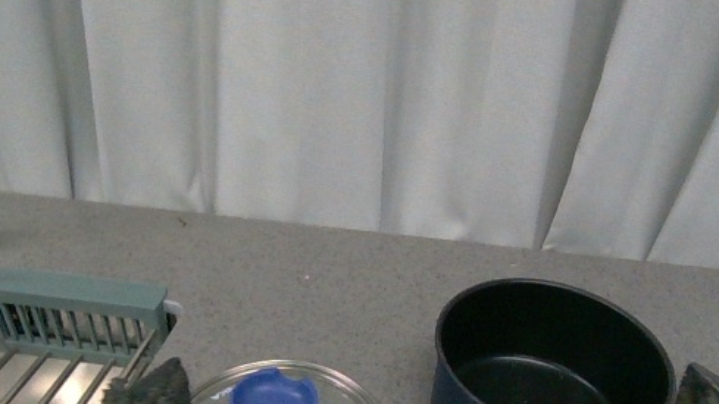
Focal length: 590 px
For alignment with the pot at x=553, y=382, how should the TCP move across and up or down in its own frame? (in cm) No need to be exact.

It's 15 centimeters right and 27 centimeters down in the gripper's frame.

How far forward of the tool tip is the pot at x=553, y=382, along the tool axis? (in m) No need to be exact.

0.32 meters along the approach axis.

